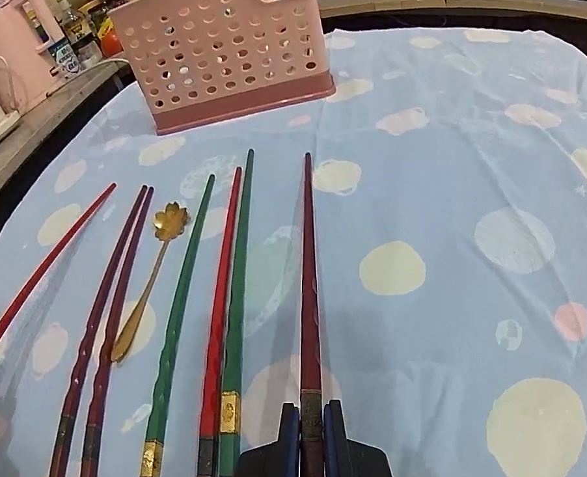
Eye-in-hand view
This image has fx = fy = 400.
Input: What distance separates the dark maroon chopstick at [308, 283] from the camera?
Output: The depth is 20.2 cm.
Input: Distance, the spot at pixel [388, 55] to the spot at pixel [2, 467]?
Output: It's about 50.8 cm.
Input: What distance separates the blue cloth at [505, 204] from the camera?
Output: Somewhere near 21.3 cm.
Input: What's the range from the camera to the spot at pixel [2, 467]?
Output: Depth: 16.7 cm.
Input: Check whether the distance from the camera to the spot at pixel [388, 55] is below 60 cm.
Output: Yes.
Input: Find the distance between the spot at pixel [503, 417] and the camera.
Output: The depth is 13.2 cm.
